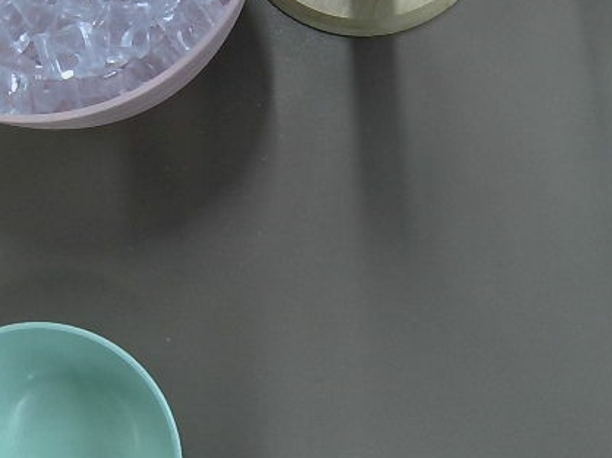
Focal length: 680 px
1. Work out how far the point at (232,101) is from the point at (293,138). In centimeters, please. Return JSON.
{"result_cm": 4.1}
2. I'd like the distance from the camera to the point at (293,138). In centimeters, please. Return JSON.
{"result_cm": 37.9}
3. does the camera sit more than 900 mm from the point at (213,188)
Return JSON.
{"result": false}
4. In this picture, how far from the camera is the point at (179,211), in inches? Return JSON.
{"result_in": 14.7}
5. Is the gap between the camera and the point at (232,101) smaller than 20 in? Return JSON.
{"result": true}
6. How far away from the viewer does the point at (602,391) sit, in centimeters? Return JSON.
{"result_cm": 36.6}
